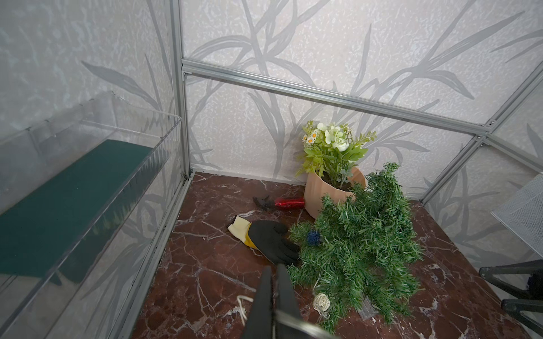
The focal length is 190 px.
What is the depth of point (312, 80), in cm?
65.8
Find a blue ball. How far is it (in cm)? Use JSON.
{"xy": [314, 237], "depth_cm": 44.9}
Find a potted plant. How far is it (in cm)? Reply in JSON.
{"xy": [332, 150], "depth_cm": 58.5}
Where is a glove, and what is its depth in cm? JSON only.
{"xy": [261, 234], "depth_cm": 60.4}
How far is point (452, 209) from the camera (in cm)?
89.2
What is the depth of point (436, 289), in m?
0.625
